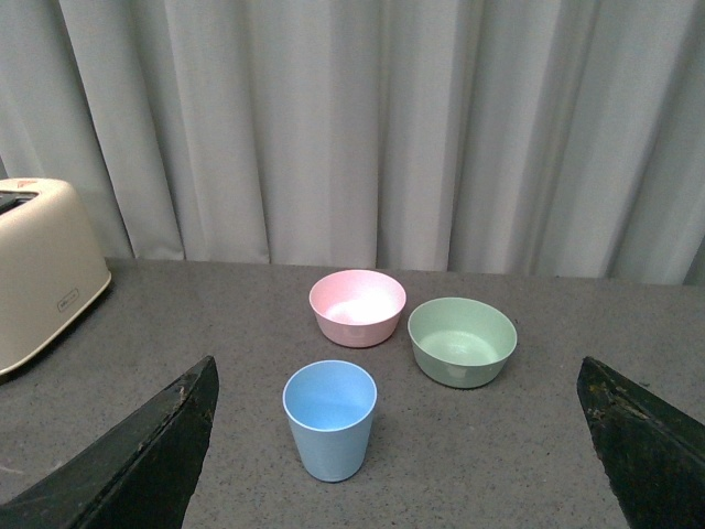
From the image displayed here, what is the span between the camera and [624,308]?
60.9 centimetres

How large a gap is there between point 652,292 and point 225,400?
61.4cm

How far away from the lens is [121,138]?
591 mm

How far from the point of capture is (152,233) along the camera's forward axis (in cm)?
69.4

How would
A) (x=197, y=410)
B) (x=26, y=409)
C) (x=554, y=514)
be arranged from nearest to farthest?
(x=197, y=410), (x=554, y=514), (x=26, y=409)

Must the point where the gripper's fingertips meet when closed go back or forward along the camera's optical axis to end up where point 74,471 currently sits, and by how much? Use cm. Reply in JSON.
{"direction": "back", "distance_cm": 3.5}

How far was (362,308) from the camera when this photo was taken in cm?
59.9

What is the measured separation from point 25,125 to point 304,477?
590mm

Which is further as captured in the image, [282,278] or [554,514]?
[282,278]

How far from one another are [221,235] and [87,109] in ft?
0.819

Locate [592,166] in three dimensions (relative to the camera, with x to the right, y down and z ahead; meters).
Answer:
(0.340, -0.146, 0.620)

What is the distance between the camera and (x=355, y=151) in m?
0.589

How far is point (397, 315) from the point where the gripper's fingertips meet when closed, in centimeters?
43.3

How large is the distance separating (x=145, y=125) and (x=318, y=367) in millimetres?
435

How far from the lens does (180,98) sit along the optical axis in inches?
22.12

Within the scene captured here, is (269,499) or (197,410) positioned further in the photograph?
(269,499)

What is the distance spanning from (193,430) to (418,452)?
363 millimetres

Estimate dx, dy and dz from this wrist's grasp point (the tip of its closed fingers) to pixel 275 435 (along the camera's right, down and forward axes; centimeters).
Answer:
(-8.3, 13.9, 32.4)

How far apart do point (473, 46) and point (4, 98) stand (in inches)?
24.55

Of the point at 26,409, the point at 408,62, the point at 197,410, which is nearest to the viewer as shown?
the point at 197,410

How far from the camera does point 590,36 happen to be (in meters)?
0.550

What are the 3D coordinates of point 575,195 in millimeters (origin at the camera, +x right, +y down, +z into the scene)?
(333, -111, 653)

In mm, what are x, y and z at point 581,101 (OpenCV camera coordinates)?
(312, -230, 595)

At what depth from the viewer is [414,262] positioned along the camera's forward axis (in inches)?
27.68

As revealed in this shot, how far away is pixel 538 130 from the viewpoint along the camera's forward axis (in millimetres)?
583

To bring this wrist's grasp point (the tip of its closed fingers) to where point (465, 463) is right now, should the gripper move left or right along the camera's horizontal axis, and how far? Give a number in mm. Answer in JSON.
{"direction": "right", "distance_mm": 94}
